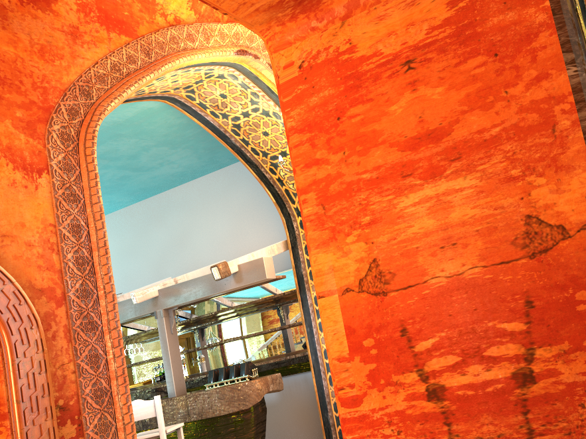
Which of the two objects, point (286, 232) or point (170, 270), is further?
point (170, 270)

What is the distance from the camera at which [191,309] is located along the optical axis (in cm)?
936

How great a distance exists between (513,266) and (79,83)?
352cm

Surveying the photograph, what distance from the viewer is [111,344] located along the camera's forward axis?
3.85 metres

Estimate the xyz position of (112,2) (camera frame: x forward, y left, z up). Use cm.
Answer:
(478, 134, 163)

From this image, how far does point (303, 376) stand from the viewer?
8103 mm

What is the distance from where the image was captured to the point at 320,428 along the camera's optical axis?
7.87m

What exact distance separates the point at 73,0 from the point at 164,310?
4.11 m

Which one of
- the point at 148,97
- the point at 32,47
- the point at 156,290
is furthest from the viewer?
the point at 156,290

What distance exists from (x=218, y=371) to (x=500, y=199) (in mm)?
5990

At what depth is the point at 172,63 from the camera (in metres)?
5.01

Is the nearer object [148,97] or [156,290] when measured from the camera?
[148,97]

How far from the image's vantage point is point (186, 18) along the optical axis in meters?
5.36

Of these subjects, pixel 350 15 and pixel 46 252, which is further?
pixel 46 252

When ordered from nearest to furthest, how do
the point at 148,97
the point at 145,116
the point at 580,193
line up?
1. the point at 580,193
2. the point at 148,97
3. the point at 145,116

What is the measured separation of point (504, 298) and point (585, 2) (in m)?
4.36

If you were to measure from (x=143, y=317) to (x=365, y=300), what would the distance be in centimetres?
652

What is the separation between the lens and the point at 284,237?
8479mm

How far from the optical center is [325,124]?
7.15 feet

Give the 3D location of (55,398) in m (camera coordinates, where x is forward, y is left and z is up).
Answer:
(3.55, 1.30, -1.03)

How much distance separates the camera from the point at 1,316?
3.43 metres

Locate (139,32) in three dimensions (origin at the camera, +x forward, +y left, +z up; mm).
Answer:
(4939, 1185, 1460)

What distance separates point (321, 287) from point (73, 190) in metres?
2.43
